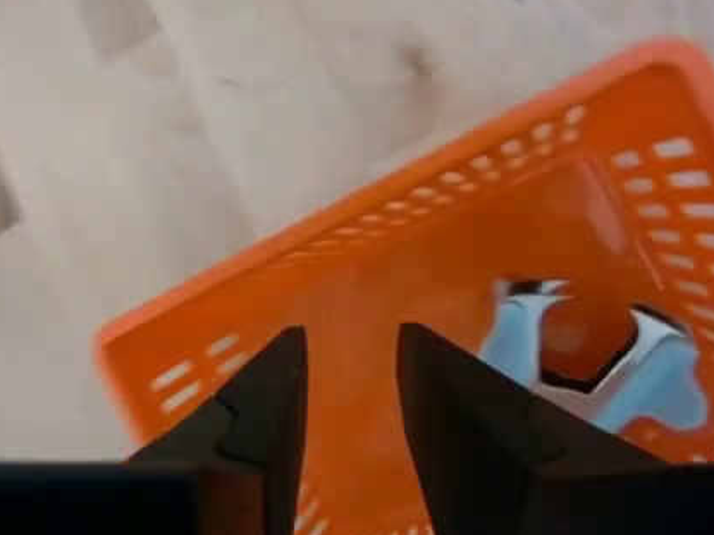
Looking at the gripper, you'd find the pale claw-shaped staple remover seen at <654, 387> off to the right in this shot.
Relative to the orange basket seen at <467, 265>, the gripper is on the left.
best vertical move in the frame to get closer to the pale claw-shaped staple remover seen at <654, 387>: down
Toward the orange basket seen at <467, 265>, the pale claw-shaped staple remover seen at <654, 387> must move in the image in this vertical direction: up.
